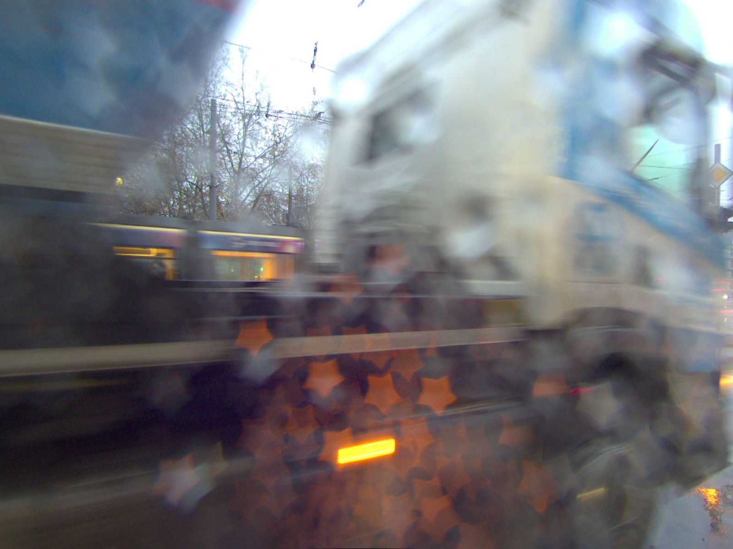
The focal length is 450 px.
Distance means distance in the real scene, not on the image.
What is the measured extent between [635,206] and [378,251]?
127cm

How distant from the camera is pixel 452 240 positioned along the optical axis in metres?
1.80

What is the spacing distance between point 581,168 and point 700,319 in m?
1.32

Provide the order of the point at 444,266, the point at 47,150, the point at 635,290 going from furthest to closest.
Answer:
the point at 635,290, the point at 444,266, the point at 47,150

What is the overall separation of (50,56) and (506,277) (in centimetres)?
171

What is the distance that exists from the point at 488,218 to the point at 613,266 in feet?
2.71

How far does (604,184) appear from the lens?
6.71 feet

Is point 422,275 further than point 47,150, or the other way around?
point 422,275

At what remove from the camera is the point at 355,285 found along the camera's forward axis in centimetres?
236

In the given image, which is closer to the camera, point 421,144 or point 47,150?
point 47,150

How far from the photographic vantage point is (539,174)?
1.63 meters

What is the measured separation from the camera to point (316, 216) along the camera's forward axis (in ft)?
9.23

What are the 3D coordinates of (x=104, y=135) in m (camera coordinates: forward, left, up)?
(2.77, 1.61, 0.82)

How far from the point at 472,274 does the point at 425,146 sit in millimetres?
660

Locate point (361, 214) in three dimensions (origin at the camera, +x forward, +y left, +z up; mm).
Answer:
(2425, 23, 308)

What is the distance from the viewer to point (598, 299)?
6.57 feet

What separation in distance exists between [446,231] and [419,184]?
0.28 meters

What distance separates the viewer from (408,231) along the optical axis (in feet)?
6.92

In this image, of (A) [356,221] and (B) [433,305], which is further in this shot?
(A) [356,221]

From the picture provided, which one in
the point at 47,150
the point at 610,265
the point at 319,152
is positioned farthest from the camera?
the point at 319,152

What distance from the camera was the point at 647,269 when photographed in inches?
88.8

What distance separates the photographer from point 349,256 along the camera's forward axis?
239cm

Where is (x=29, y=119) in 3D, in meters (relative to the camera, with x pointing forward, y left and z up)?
(1.43, 1.06, 0.47)
